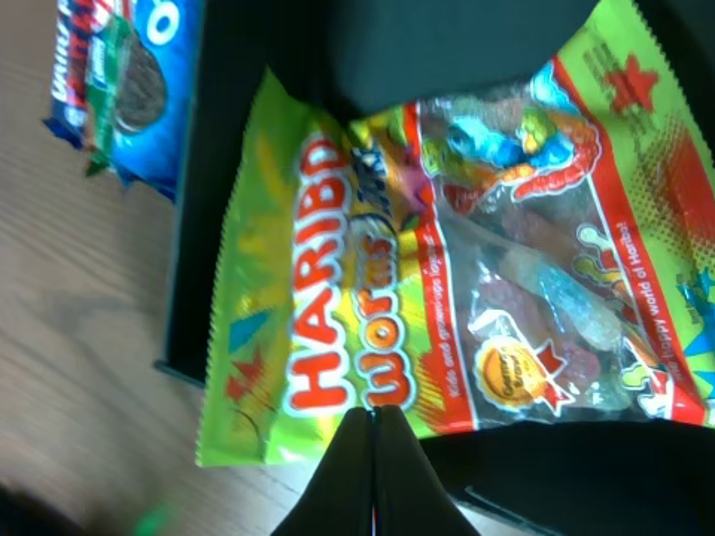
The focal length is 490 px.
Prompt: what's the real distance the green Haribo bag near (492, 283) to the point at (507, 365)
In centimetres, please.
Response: About 3 cm

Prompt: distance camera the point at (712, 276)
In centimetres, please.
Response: About 14 cm

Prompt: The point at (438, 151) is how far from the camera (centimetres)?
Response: About 19 cm

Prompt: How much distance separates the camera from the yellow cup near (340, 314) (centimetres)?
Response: No yellow cup visible

